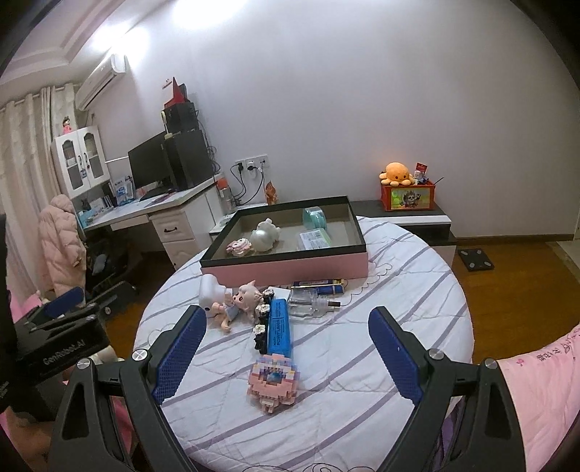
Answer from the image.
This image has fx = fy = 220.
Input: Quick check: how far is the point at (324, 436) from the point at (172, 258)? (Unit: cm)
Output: I get 148.3 centimetres.
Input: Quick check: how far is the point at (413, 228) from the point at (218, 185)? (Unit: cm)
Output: I get 128.5 centimetres.
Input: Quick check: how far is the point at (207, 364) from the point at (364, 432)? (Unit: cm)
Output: I get 20.5 centimetres.
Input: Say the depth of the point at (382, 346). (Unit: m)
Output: Approximately 0.092 metres.
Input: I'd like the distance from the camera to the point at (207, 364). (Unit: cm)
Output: Close to 25.1 centimetres.
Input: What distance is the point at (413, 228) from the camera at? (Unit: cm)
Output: Approximately 109.5 centimetres.
